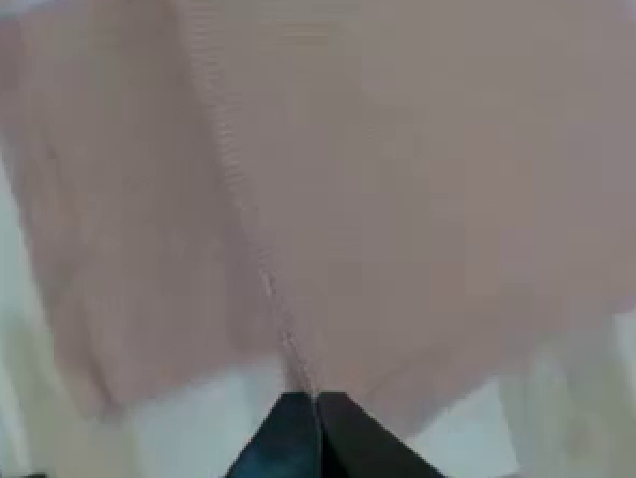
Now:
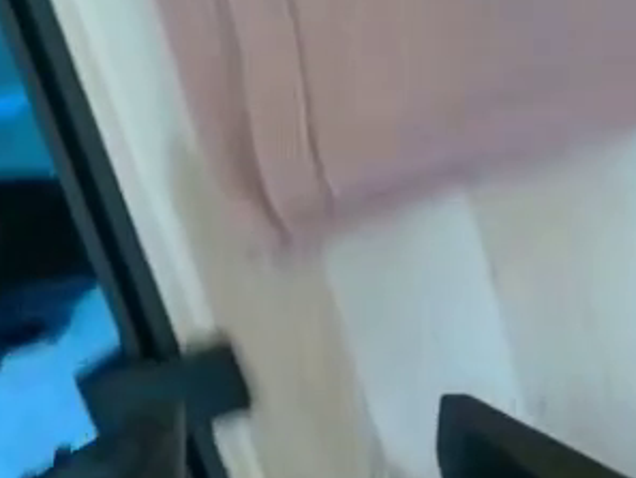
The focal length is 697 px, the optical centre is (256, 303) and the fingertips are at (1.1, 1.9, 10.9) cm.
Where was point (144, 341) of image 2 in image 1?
out of view
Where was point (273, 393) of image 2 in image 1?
out of view
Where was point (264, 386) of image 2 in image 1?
out of view
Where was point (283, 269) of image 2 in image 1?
[106, 427]
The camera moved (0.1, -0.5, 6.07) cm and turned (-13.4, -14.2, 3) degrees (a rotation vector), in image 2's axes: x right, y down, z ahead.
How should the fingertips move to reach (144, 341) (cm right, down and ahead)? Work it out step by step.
Match in image 1: out of view, so can't triangulate
Depth ≈ 22.8 cm
Right of the camera = (x - centre x) · depth / focal length = (144 - 256) · 22.8 / 697 = -3.7 cm
Down from the camera = (y - centre y) · depth / focal length = (341 - 303) · 22.8 / 697 = 1.2 cm
From the fingertips = (right, down, depth) - fingertips = (-3.7, 1.2, 22.8) - (1.1, 1.9, 10.9) = (-4.8, -0.7, 11.9) cm
Is that point where the fingertips would close? no
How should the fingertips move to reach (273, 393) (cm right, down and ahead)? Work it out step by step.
Match in image 1: out of view, so can't triangulate
Depth ≈ 22.0 cm
Right of the camera = (x - centre x) · depth / focal length = (273 - 256) · 22.0 / 697 = 0.5 cm
Down from the camera = (y - centre y) · depth / focal length = (393 - 303) · 22.0 / 697 = 2.8 cm
From the fingertips = (right, down, depth) - fingertips = (0.5, 2.8, 22.0) - (1.1, 1.9, 10.9) = (-0.6, 0.9, 11.1) cm
Is that point where the fingertips would close? no
